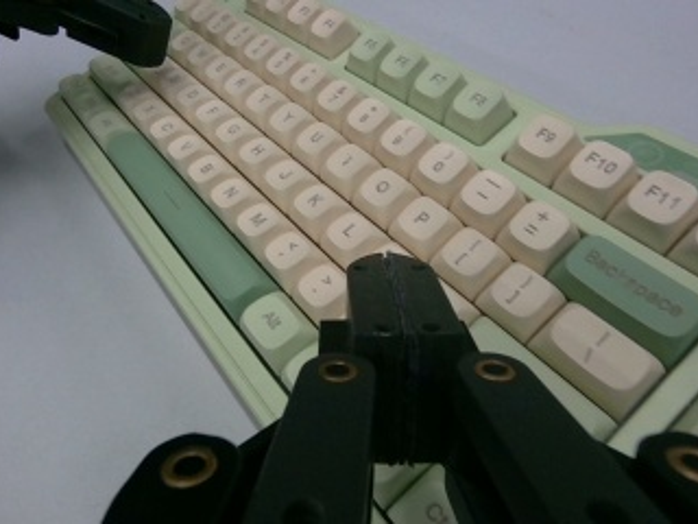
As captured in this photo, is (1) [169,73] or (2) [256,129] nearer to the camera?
(2) [256,129]

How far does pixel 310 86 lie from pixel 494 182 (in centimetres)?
8.9

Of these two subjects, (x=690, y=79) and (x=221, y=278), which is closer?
(x=221, y=278)

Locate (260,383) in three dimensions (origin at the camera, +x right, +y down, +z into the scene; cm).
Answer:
(-2.6, 3.5, 13.8)

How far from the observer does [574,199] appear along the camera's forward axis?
0.144 m

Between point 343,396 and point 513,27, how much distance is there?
9.65 inches

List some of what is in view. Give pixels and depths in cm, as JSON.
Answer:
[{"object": "green Backspace key", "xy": [635, 298], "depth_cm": 11.9}]

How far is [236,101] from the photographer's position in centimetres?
20.7

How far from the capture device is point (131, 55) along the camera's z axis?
0.663 ft

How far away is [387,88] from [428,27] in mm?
97

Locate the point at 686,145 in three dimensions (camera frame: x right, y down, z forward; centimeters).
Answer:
(10.6, -3.7, 14.8)

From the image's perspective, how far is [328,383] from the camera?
0.064 m

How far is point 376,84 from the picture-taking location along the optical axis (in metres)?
0.194

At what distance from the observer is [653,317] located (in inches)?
4.58

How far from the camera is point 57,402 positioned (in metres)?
0.174

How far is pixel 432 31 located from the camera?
256 mm

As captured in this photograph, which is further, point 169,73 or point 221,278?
point 169,73

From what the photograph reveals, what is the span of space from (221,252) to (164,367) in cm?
5.0
